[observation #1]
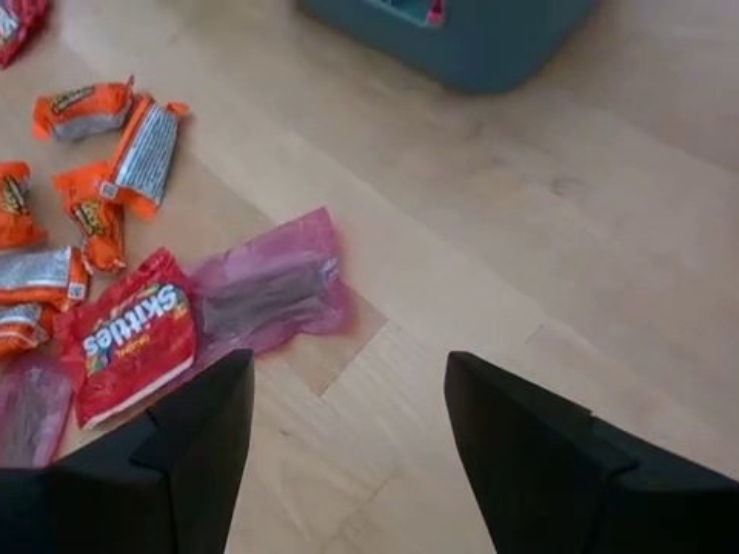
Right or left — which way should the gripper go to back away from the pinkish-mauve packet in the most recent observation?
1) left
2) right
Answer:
2)
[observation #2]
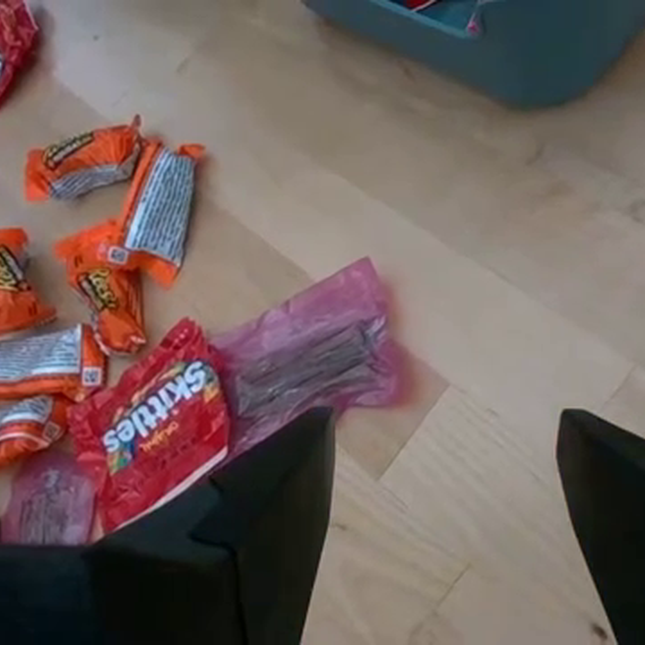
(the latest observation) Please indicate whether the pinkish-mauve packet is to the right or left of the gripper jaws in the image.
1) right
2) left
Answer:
2)
